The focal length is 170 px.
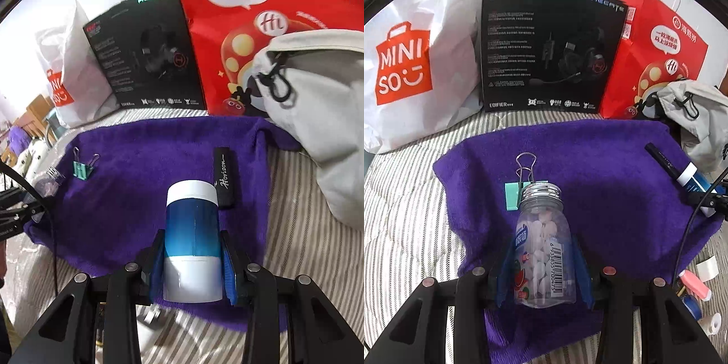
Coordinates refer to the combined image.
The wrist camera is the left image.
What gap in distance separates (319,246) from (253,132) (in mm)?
144

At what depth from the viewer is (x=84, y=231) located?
20.1 centimetres

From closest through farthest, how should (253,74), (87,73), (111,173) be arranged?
(253,74) < (111,173) < (87,73)

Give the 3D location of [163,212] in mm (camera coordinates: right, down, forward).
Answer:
(-21, 33, 186)

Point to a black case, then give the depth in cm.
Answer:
[225, 179], 17.6 cm

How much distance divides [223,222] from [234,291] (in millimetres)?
103

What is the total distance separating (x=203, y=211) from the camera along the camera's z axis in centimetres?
9.9

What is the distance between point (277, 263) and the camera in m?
0.129

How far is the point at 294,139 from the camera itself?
17.7cm

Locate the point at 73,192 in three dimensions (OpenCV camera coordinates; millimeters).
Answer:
(-183, 15, 251)

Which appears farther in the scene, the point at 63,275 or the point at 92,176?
the point at 92,176

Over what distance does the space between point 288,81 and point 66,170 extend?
345 mm

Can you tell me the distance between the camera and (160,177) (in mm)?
215

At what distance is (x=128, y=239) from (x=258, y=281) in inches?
5.96

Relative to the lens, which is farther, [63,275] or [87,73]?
[87,73]

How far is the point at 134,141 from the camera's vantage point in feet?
0.850

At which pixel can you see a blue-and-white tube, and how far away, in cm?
(192, 232), 9.0 cm

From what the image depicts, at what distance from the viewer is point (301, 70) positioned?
0.299 ft

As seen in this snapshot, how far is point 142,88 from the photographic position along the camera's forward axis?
293 millimetres
